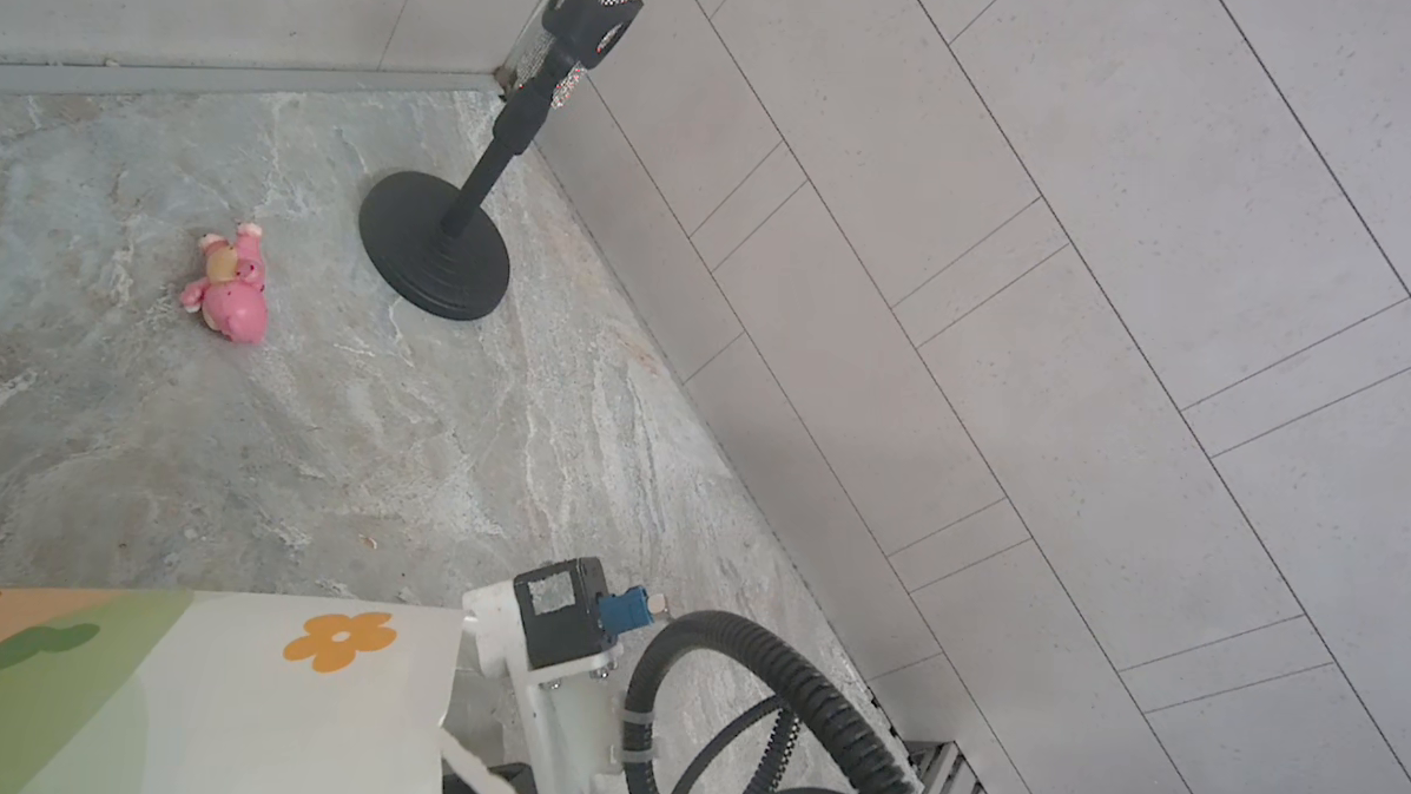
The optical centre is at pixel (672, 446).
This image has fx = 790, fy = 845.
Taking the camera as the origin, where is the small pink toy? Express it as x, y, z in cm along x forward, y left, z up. (44.1, 23.3, 10.7)
